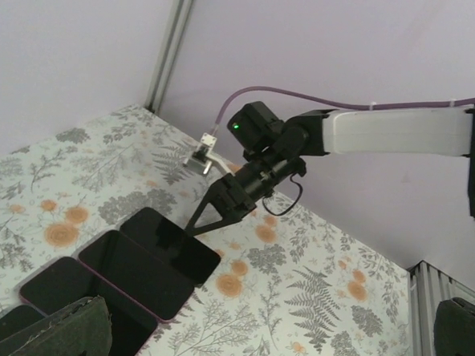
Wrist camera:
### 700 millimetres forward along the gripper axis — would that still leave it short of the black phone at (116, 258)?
No

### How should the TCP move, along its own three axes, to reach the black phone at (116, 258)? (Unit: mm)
204 millimetres to the left, 202 millimetres down and 303 millimetres forward

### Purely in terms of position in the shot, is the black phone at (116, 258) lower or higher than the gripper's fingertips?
Higher

